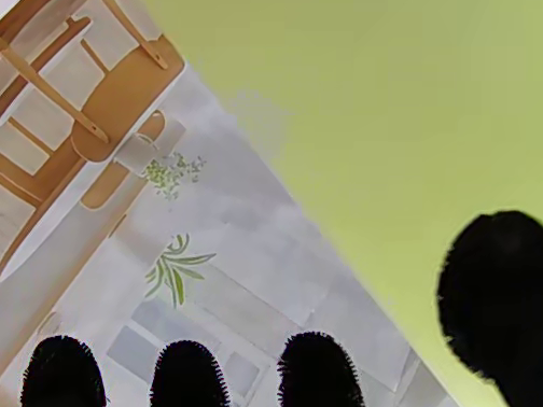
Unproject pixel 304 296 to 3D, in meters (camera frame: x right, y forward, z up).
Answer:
(0.035, 0.668, -0.106)

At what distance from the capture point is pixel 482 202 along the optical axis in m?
0.268

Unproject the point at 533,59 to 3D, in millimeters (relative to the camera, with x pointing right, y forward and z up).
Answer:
(106, 260, 59)

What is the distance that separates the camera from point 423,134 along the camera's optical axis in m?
0.253

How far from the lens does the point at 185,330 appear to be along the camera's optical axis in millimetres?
596

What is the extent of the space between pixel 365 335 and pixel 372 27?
498 millimetres

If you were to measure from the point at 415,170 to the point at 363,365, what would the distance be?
1.490 ft

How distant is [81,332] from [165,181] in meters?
0.190

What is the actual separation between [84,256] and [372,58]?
42.3cm

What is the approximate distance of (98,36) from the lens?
63.6 centimetres

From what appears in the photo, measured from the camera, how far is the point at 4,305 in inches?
20.73

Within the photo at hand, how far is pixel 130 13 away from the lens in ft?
2.152

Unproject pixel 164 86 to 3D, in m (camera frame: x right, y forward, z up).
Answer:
(-0.126, 0.677, 0.134)

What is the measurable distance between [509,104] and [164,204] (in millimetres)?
436

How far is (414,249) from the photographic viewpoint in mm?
267

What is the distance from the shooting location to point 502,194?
269mm

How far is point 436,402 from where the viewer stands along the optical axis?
688mm
